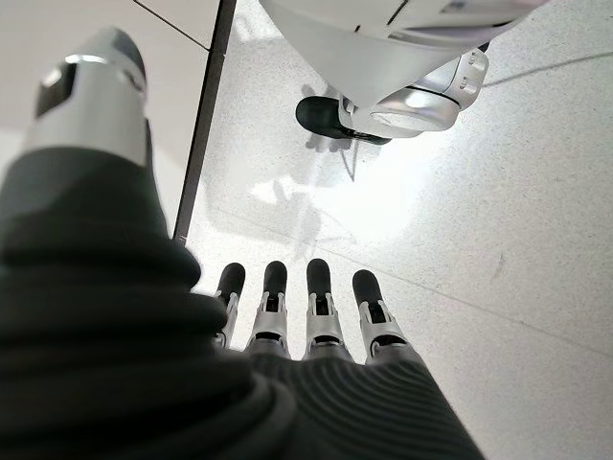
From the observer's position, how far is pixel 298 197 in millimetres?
631

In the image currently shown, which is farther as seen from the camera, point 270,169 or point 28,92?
point 270,169

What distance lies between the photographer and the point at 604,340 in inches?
22.86

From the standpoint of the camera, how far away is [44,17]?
11.04 inches

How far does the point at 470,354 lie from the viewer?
0.629m

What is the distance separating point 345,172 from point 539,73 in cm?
35.2

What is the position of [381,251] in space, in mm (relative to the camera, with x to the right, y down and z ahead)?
(196, 79, 619)

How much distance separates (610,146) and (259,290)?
69.6 cm

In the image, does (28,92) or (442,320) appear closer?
(28,92)

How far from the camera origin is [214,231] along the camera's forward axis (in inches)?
26.62

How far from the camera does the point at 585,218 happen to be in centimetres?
54.8

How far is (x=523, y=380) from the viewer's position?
62.1 centimetres

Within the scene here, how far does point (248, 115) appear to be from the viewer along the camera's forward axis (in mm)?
620

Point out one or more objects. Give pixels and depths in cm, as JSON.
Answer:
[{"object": "pale floor", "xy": [498, 241], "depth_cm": 57.9}]

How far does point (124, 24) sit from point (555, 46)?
0.650 m

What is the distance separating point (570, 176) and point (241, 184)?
603 mm

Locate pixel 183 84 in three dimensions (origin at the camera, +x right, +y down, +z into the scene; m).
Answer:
(-0.168, -0.210, 0.496)
